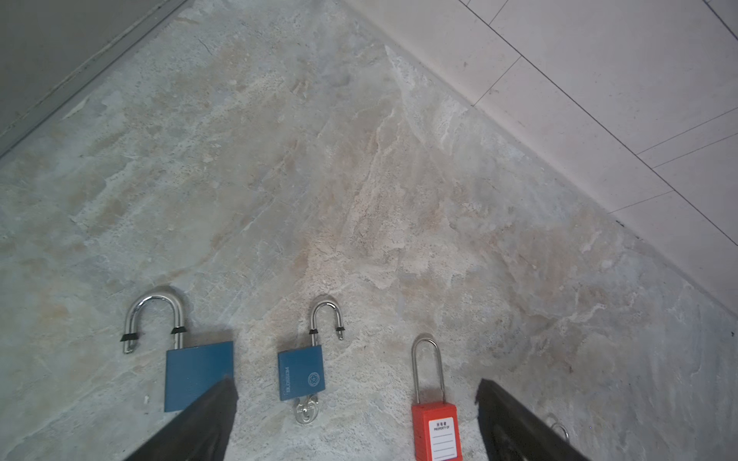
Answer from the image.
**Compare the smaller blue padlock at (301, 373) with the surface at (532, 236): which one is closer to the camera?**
the smaller blue padlock at (301, 373)

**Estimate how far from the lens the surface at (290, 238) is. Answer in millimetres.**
253 mm

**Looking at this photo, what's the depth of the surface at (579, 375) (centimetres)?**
34.1 cm

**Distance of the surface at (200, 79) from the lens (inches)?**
10.3 in

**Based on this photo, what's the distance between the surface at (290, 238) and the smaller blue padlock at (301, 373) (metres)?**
0.113 m

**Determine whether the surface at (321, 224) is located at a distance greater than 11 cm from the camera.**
yes

